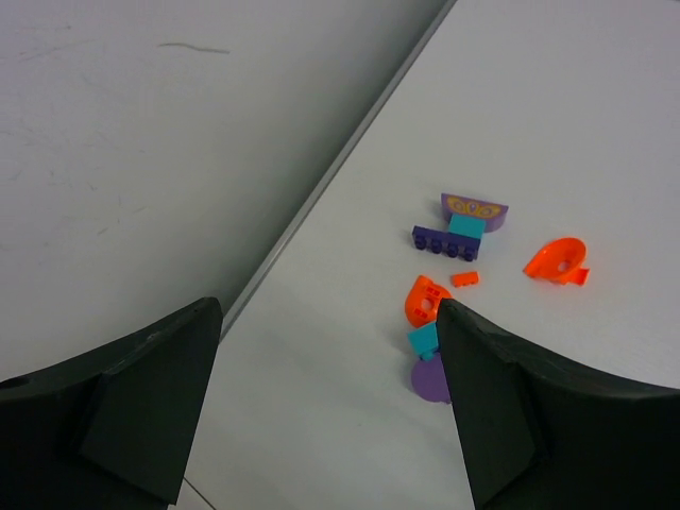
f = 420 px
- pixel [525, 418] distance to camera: 78 millimetres
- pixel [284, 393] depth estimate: 412 millimetres
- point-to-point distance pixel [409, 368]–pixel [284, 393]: 127 millimetres
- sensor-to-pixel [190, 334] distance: 123 millimetres
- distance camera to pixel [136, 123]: 349 millimetres
